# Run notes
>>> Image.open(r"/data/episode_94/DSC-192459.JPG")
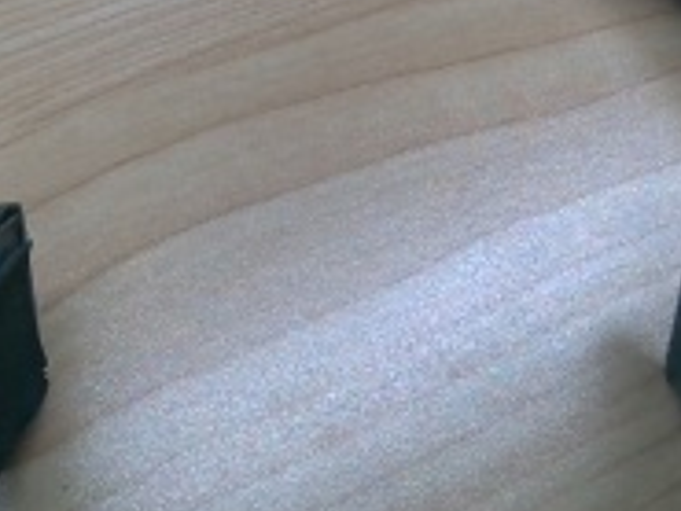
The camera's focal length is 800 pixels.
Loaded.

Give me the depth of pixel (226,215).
About 11.3 cm from the camera.
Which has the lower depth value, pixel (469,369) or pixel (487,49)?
That would be pixel (469,369).
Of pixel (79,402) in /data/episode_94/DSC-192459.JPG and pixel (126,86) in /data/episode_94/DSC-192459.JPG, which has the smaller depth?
Pixel (79,402) in /data/episode_94/DSC-192459.JPG is nearer the lens.
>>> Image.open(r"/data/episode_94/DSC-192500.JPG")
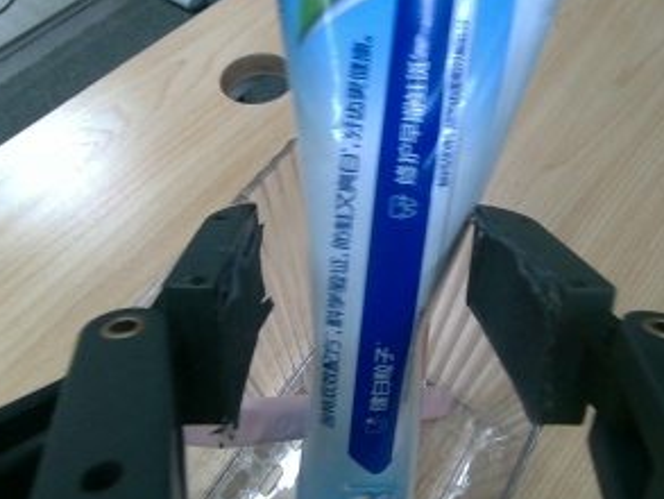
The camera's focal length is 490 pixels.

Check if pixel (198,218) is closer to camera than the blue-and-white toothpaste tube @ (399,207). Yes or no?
No.
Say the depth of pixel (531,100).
Depth: 30.0 cm.
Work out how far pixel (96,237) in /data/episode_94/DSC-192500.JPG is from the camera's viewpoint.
Looks like 26.0 cm.
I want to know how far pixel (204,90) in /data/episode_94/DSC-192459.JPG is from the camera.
It's about 12.2 cm away.
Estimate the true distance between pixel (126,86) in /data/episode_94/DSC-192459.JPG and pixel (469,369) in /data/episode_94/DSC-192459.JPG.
About 6.6 cm, straight-line.
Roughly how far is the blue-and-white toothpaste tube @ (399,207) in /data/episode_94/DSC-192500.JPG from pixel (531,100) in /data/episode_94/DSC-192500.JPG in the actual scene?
Close to 25.8 cm.
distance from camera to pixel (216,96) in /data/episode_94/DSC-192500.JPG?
Depth: 31.4 cm.
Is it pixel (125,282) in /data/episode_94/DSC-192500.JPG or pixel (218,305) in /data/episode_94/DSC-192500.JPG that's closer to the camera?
Pixel (218,305) in /data/episode_94/DSC-192500.JPG is closer.
